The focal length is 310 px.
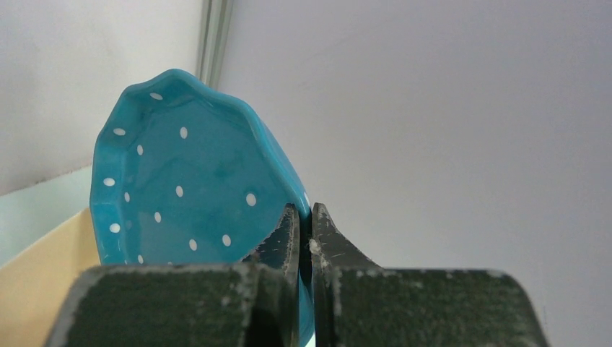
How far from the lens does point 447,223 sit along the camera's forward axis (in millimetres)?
367

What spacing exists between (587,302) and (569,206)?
105 mm

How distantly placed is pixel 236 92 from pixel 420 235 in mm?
379

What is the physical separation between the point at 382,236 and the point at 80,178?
1.672 feet

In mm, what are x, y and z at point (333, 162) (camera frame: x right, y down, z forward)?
(37, -18, 451)

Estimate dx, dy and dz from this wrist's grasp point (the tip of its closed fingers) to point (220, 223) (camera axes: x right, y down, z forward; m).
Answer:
(-0.052, 0.011, 0.035)

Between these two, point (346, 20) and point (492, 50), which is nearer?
point (492, 50)

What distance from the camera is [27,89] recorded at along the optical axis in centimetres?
38.8

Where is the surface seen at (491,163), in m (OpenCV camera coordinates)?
(0.180, -0.011, 0.305)

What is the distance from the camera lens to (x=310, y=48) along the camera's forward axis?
39.4 cm

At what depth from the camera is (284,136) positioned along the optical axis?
0.503 metres

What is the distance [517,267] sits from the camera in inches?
12.98

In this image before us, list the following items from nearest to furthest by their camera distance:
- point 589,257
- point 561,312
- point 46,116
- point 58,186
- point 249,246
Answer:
point 249,246, point 589,257, point 561,312, point 46,116, point 58,186

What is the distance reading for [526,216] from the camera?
302mm

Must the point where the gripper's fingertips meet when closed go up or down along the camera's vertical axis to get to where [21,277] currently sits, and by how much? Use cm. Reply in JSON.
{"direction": "down", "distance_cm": 6.1}

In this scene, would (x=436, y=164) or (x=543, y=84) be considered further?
(x=436, y=164)

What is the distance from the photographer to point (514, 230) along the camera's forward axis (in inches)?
12.45

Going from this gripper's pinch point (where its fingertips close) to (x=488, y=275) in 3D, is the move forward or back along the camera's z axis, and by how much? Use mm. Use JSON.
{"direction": "back", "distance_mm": 115}

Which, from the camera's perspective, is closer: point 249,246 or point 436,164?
point 249,246

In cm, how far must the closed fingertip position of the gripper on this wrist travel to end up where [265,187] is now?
2.6

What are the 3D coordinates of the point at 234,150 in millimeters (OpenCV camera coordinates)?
(-40, -13, 169)

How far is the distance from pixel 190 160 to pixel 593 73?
0.295 metres

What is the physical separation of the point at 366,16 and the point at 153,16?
298 mm

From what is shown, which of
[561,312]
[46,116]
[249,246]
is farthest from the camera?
[46,116]

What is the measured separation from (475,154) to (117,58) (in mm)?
480

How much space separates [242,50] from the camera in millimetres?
484

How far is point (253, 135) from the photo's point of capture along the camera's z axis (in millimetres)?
155
